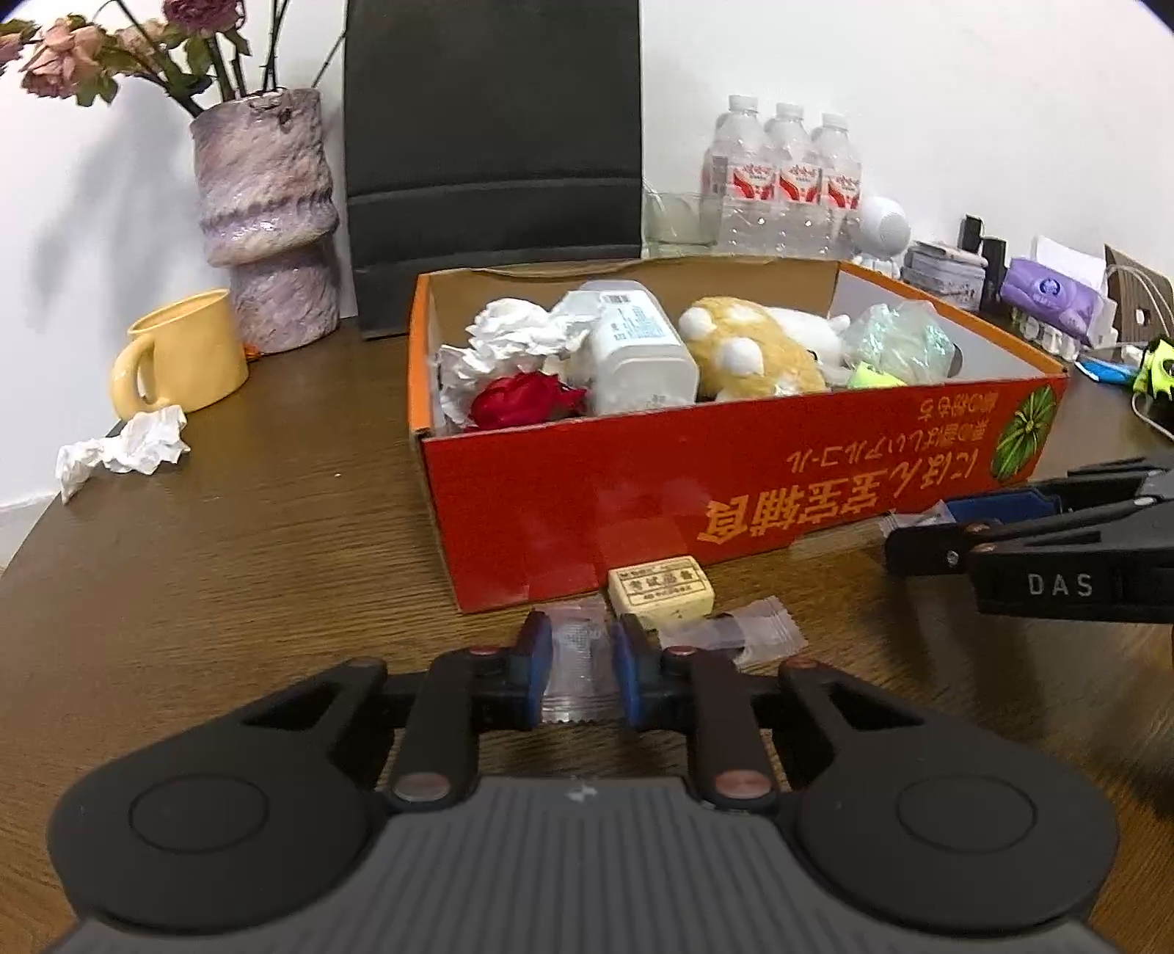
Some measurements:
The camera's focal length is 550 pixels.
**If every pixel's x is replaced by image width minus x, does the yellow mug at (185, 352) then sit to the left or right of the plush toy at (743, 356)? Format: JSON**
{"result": "right"}

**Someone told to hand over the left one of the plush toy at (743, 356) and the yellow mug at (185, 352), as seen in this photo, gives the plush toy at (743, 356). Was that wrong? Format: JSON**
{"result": "yes"}

